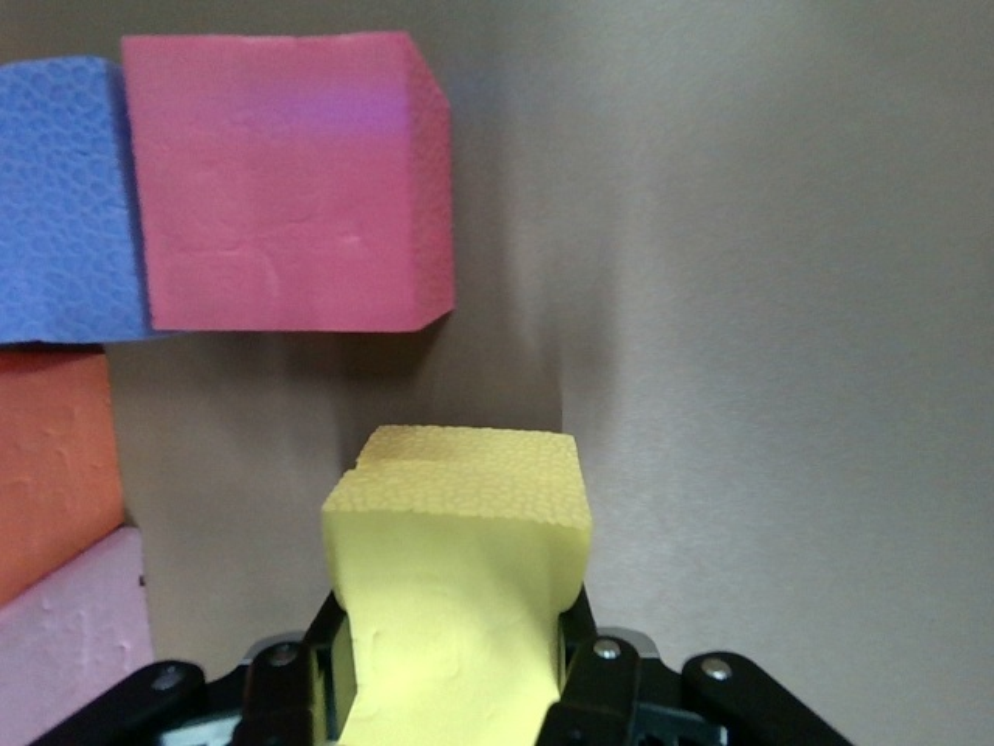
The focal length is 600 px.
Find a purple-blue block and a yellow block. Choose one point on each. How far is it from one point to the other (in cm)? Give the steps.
Purple-blue block: pixel (64, 201), depth ≈ 12.6 cm
Yellow block: pixel (457, 496), depth ≈ 13.4 cm
Offset in the image plane ≈ 10.4 cm
Depth offset = 13.4 − 12.6 = 0.8 cm
Straight-line distance = √(offset in the image plane² + depth offset²) = √(10.4² + 0.8²) = 10.4 cm
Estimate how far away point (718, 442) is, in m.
0.19
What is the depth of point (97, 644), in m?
0.19
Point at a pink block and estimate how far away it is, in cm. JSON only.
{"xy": [70, 636], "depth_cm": 17.6}
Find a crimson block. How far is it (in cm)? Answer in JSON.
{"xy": [289, 185], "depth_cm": 12.4}
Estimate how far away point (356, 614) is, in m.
0.13
